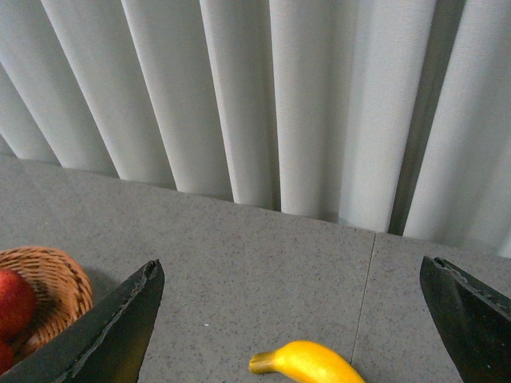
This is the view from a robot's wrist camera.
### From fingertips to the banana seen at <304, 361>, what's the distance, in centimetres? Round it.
22

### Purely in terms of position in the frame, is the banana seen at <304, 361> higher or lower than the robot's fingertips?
lower

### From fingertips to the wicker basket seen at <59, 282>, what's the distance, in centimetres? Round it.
36

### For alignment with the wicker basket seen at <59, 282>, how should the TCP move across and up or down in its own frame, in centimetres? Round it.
left by 23, down by 20

